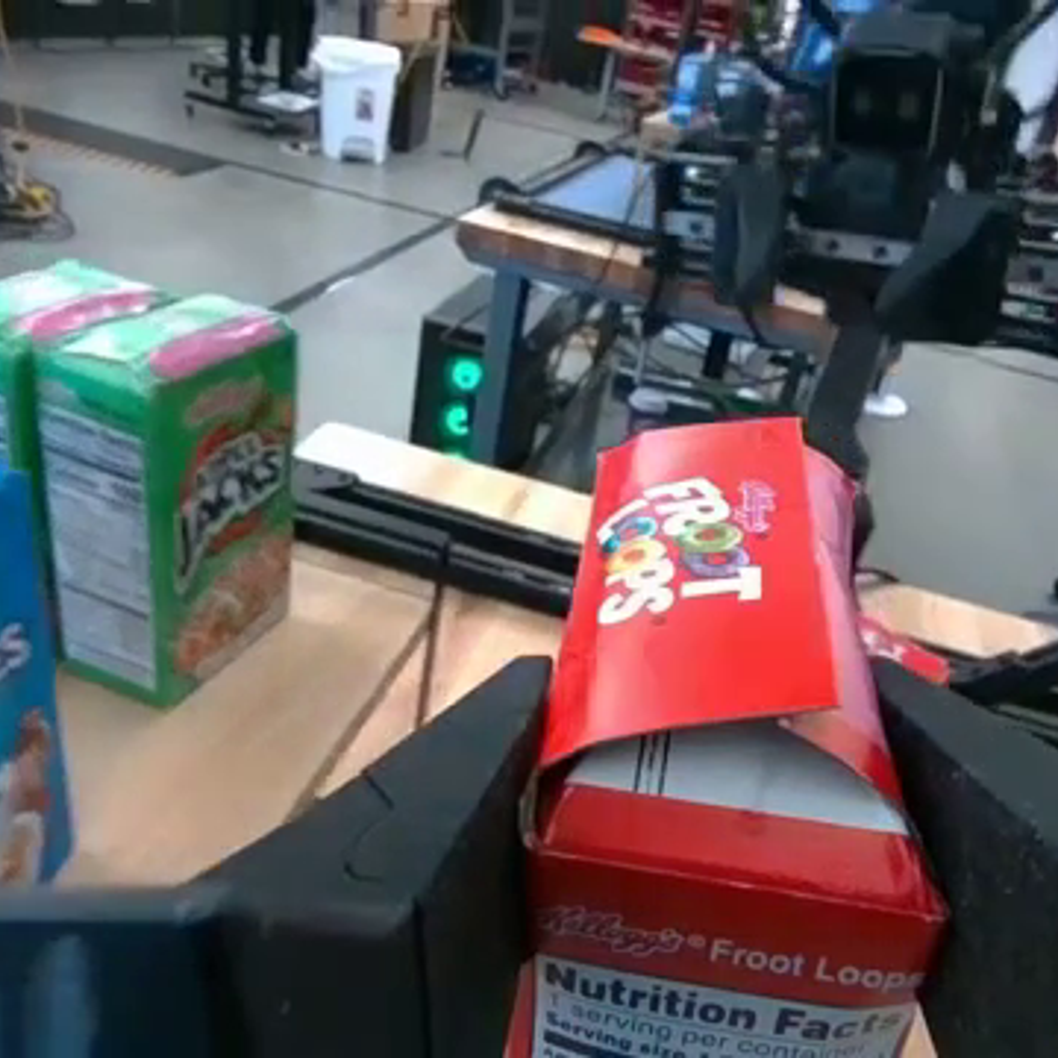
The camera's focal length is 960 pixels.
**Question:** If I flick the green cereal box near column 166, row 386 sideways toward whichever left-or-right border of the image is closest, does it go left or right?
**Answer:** Left

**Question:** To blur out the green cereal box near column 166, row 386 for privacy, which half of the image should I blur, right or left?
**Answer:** Left

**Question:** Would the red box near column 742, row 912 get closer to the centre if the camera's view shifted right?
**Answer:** Yes

